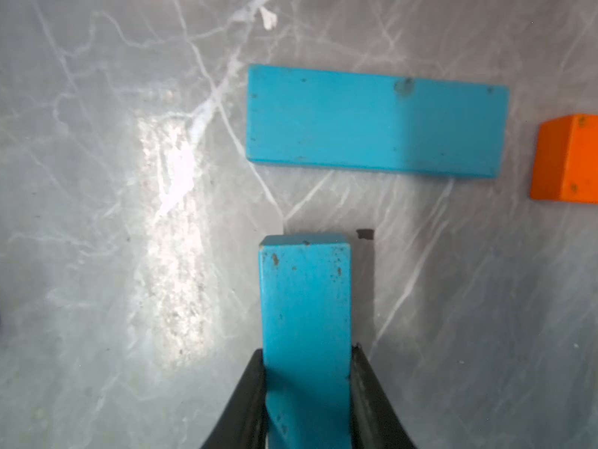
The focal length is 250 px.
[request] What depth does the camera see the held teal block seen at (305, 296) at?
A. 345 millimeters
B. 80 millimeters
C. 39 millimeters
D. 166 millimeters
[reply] B.
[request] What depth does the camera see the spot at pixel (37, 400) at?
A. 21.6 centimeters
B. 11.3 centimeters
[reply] B.
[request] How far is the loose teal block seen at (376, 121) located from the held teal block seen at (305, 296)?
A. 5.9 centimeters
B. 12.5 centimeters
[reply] A.
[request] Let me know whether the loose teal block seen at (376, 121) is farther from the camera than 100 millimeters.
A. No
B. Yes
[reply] A.
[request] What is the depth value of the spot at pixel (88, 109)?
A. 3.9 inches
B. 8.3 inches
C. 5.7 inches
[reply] A.
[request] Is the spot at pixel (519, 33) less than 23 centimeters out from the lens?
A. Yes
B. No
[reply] A.
